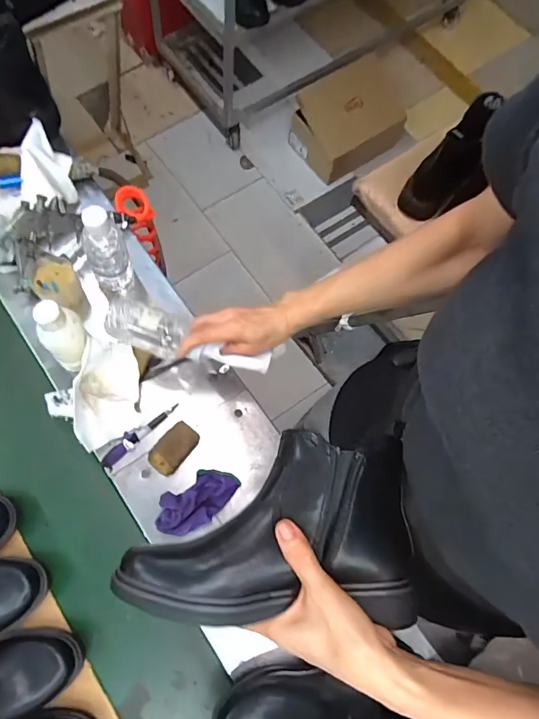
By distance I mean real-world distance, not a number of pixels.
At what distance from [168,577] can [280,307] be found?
336 mm

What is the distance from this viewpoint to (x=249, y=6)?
141.1 cm

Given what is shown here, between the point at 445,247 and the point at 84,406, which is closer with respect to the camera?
the point at 445,247

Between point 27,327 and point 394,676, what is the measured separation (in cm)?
61.4

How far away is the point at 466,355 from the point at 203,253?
5.180 feet

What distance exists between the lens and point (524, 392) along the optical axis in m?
0.218

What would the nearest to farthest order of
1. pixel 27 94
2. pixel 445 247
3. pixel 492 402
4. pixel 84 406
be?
pixel 492 402 < pixel 445 247 < pixel 84 406 < pixel 27 94

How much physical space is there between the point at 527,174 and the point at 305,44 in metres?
2.166

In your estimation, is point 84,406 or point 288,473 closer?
point 288,473

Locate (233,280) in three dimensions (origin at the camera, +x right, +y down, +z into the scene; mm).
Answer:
(-149, -290, 1647)

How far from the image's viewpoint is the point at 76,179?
70.3cm

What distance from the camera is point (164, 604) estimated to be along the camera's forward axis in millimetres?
281

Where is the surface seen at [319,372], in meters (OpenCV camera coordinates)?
(0.160, 0.054, 1.458)

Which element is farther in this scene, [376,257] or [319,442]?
[376,257]

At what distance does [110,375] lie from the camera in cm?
57.2

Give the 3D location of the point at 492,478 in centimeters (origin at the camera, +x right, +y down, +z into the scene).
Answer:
(11.8, 6.6, 23.3)

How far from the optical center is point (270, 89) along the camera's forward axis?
6.972 feet

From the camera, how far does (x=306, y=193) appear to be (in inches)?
71.15

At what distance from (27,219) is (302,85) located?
5.194ft

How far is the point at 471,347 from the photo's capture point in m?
0.243

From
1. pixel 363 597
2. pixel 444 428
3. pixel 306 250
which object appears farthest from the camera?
pixel 306 250

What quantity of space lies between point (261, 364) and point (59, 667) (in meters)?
0.437

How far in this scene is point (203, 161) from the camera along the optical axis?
1.802m
